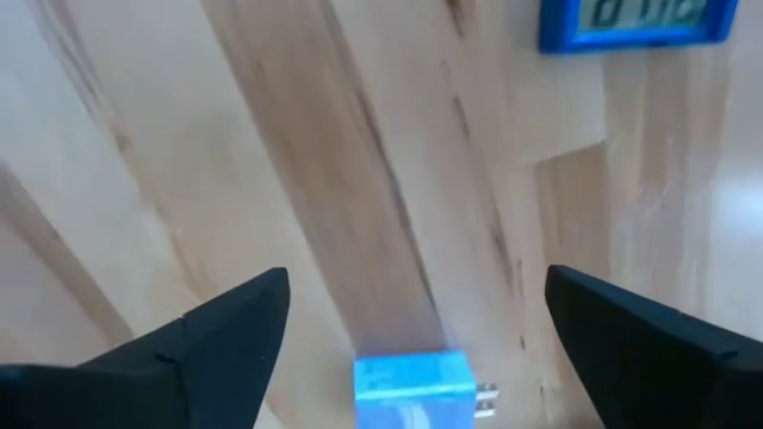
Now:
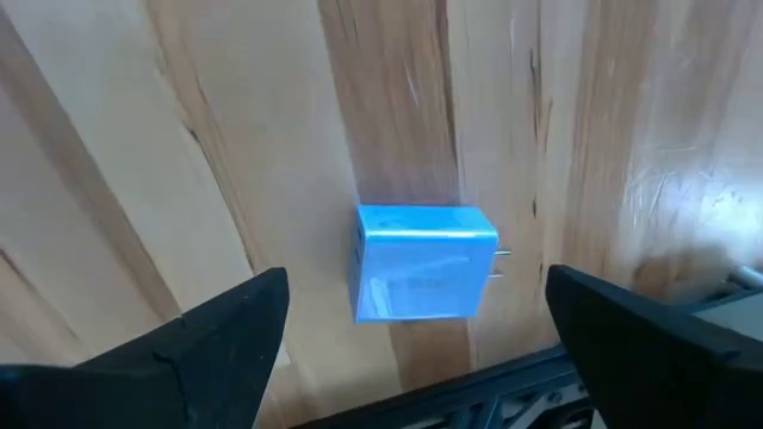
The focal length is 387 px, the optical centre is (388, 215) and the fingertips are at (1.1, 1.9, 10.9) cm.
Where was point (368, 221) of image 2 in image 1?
[360, 381]
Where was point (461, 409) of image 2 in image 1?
out of view
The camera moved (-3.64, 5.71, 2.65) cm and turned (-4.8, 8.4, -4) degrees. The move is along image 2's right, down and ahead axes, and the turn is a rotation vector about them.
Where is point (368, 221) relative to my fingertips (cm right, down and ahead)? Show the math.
Match in image 1: (360, 381)
Lens distortion: small
With the camera's turn undone = (360, 381) rotated by (4.8, -8.4, 4) degrees = (293, 343)
Parallax in y = 343 − 221 = 122 px
Pixels from centre = 343 − 215 = 128 px
Depth = (focal length × move down − pixels from centre × move ahead) ÷ parallax = (387 × 5.71 − 128 × 2.65) ÷ 122 = (2209.77 − 339.2) ÷ 122 = 1870.57 ÷ 122 = 15.3 cm
Right of the camera = (x − centre x) × depth ÷ focal length = (368 − 388) × 15.3 ÷ 387 = -0.8 cm
Down from the camera = (y − centre y) × depth ÷ focal length = (221 − 215) × 15.3 ÷ 387 = 0.2 cm
Offset = (right, down, depth) − fingertips = (-0.8, 0.2, 15.3) − (1.1, 1.9, 10.9) = (-1.9, -1.7, 4.4) cm
If I closed now, would that point be between the fingertips? no
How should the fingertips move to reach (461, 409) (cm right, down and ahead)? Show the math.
Match in image 1: out of view, so can't triangulate
Depth ≈ 22.8 cm
Right of the camera = (x − centre x) × depth ÷ focal length = (461 − 388) × 22.8 ÷ 387 = 4.3 cm
Down from the camera = (y − centre y) × depth ÷ focal length = (409 − 215) × 22.8 ÷ 387 = 11.4 cm
Offset = (right, down, depth) − fingertips = (4.3, 11.4, 22.8) − (1.1, 1.9, 10.9) = (3.2, 9.5, 11.9) cm
If I closed now, would that point be between the fingertips? no
